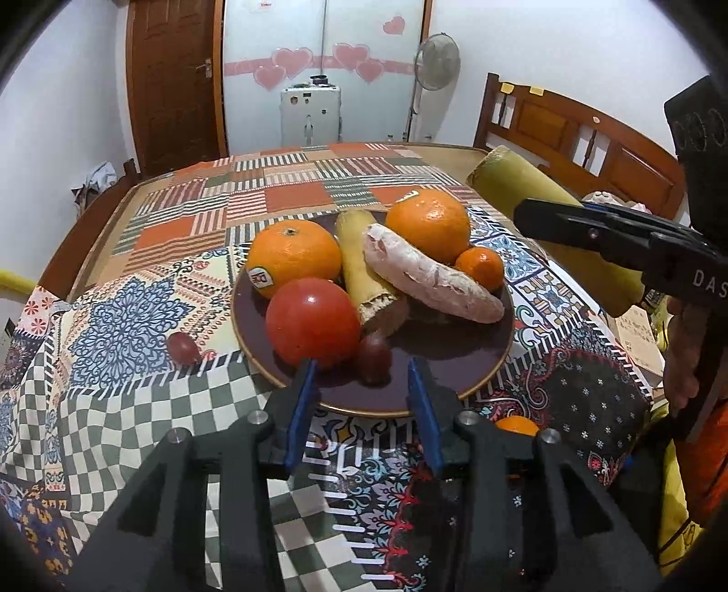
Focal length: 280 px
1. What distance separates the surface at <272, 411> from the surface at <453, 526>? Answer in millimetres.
107
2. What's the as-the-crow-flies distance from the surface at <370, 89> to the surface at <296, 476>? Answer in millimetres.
2265
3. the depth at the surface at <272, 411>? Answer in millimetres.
81
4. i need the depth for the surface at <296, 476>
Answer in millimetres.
116
